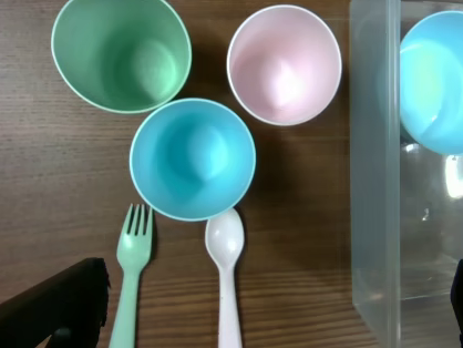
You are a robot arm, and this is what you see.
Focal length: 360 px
Which direction, left or right, aligns the end effector with the green cup at x=122, y=52? -> left
Should the hand be moved left or right to match up with the blue cup at x=194, y=154? -> left
Which way and how far, horizontally and vertically, to line the fingers up with the pink cup at x=285, y=63? -> right 0.3 centimeters, up 0.2 centimeters
Q: lateral offset of the spoon at x=223, y=229 from the end effector's fingertips. -> left 5.0 centimeters
